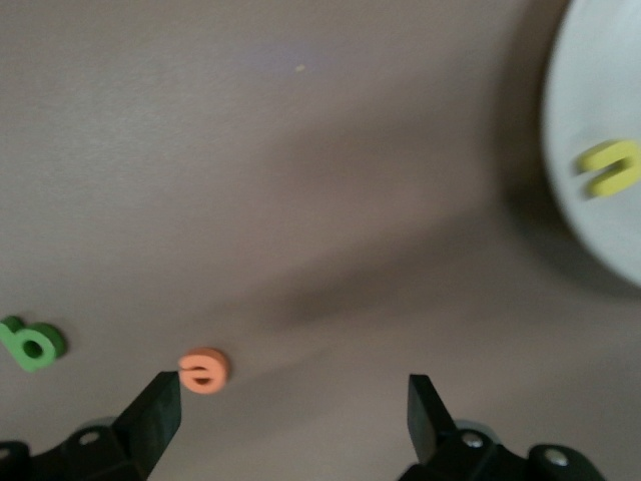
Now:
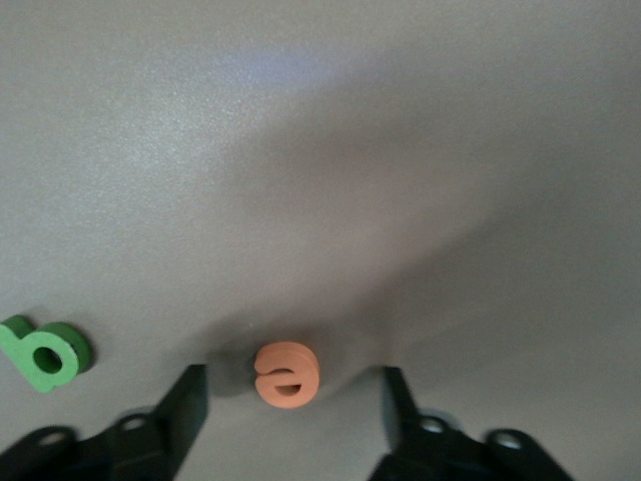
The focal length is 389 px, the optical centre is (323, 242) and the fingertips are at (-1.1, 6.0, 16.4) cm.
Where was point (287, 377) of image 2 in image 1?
[202, 372]
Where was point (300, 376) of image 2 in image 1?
[212, 372]
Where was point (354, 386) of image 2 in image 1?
[259, 380]
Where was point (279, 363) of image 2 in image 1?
[197, 363]
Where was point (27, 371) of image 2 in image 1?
[17, 355]
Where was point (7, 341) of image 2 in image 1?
[4, 333]
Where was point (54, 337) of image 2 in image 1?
[38, 333]
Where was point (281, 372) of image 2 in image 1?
[198, 369]
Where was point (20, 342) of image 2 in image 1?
[13, 335]
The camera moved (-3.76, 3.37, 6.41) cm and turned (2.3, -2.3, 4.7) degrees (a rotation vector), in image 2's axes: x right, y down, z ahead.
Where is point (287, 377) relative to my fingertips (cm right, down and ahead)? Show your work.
Same point in image 1: (202, 372)
Lens distortion: small
With the camera's turn undone = (202, 372) rotated by (-2.3, 2.3, -4.7) degrees = (229, 397)
Shift in x = 229 - 287 = -58 px
Pixels from centre = 229 - 323 = -94 px
Depth = (focal length · move right - pixels from centre · move ahead) / shift = (389 · (-3.76) - (-94) · 6.41) / (-58) = (-1462.64 - (-602.54)) / (-58) = -860.1 / (-58) = 14.8 cm
Right of the camera = (x - centre x) · depth / focal length = (287 - 323) · 14.8 / 389 = -1.4 cm
Down from the camera = (y - centre y) · depth / focal length = (377 - 242) · 14.8 / 389 = 5.1 cm
From the fingertips = (right, down, depth) - fingertips = (-1.4, 5.1, 14.8) - (-1.1, 6.0, 16.4) = (-0.3, -0.9, -1.6) cm
Between the fingers? yes
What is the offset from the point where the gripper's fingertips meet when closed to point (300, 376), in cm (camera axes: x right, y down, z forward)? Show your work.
Same point in image 1: (212, 372)
Lens distortion: small
With the camera's turn undone = (212, 372) rotated by (-2.3, 2.3, -4.7) degrees = (239, 396)
Shift in x = 239 - 300 = -61 px
Pixels from centre = 239 - 323 = -84 px
Depth = (focal length · move right - pixels from centre · move ahead) / shift = (389 · (-3.76) - (-84) · 6.41) / (-61) = (-1462.64 - (-538.44)) / (-61) = -924.2 / (-61) = 15.2 cm
Right of the camera = (x - centre x) · depth / focal length = (300 - 323) · 15.2 / 389 = -0.9 cm
Down from the camera = (y - centre y) · depth / focal length = (376 - 242) · 15.2 / 389 = 5.2 cm
From the fingertips = (right, down, depth) - fingertips = (-0.9, 5.2, 15.2) - (-1.1, 6.0, 16.4) = (0.2, -0.8, -1.2) cm
Between the fingers? yes
